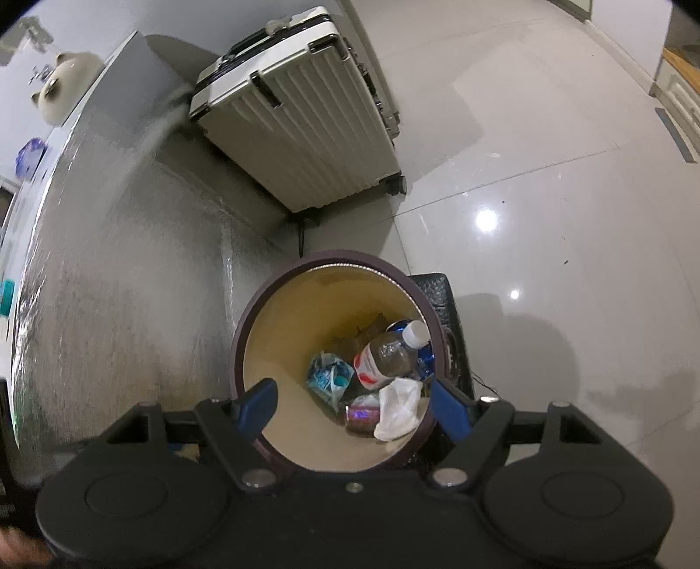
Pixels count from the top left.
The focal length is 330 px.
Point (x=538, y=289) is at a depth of 730 millimeters.
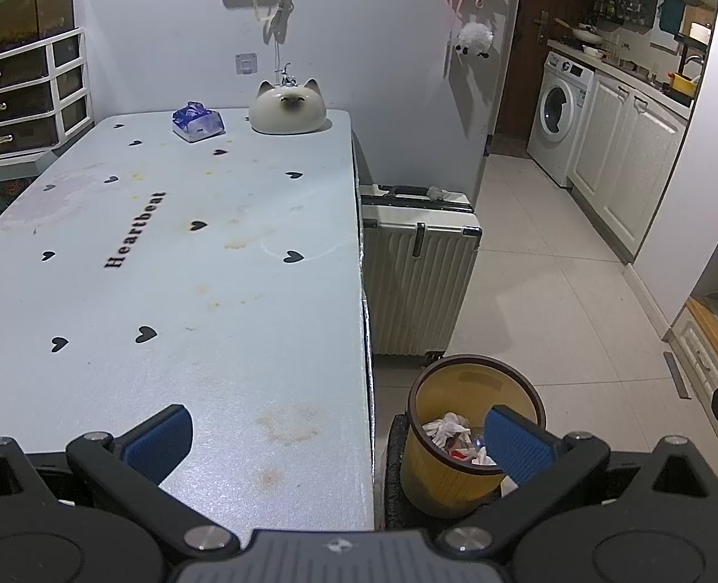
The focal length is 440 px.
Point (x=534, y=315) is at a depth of 1709 millimeters.
